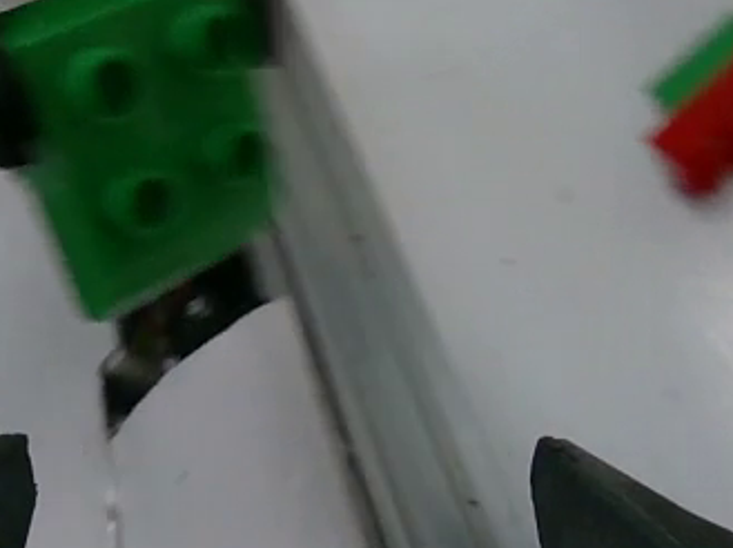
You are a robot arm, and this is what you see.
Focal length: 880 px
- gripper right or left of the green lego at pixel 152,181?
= right
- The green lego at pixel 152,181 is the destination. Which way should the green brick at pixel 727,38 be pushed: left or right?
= left
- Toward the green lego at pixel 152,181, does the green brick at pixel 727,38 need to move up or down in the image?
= down
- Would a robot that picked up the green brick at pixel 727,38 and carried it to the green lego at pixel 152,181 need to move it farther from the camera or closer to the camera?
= closer
